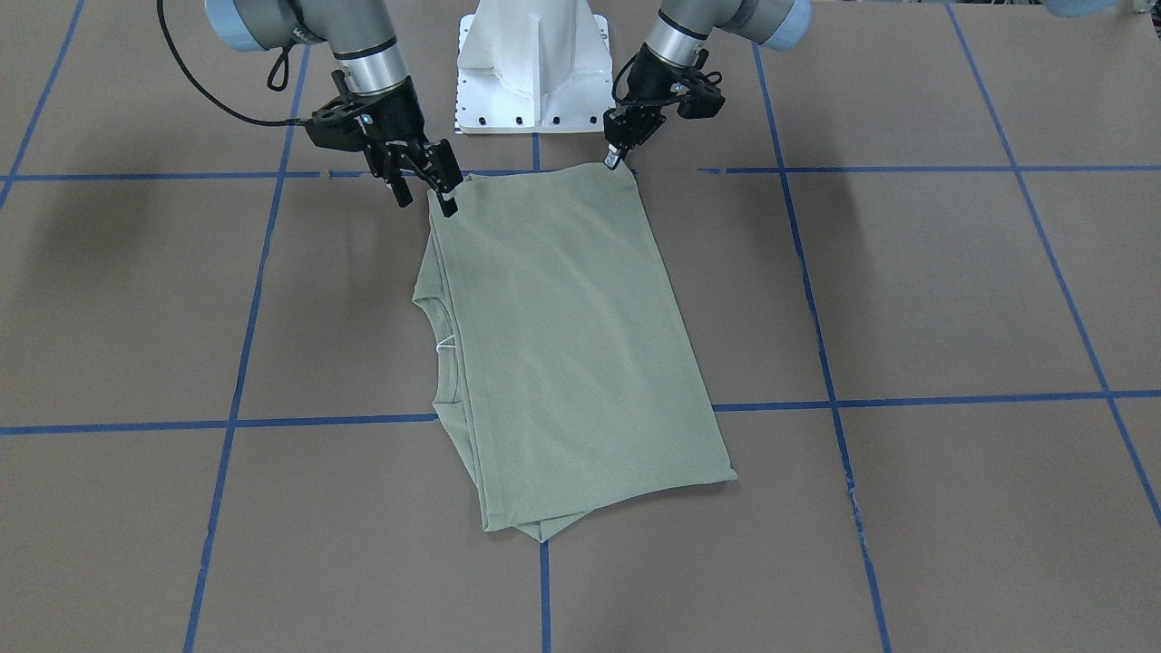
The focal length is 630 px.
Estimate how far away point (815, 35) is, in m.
1.16
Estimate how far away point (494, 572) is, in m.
0.75
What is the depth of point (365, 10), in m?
0.67
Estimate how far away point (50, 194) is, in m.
0.94
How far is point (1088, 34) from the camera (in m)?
1.19
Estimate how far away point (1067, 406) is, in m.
0.88
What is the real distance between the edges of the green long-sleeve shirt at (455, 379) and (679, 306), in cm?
33.1
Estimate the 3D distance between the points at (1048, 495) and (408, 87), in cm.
96.6
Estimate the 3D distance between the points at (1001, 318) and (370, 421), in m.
0.91
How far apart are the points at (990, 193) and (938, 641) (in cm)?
70.0
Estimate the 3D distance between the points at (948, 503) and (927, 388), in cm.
15.8
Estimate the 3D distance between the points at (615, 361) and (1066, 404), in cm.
63.5
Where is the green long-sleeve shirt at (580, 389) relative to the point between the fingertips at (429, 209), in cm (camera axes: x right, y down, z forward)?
20.9, 24.6, -1.9
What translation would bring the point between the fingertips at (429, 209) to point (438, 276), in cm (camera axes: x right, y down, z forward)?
0.4, 8.8, 3.8
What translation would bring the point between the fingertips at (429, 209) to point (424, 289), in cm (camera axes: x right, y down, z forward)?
-1.5, 10.8, 2.9
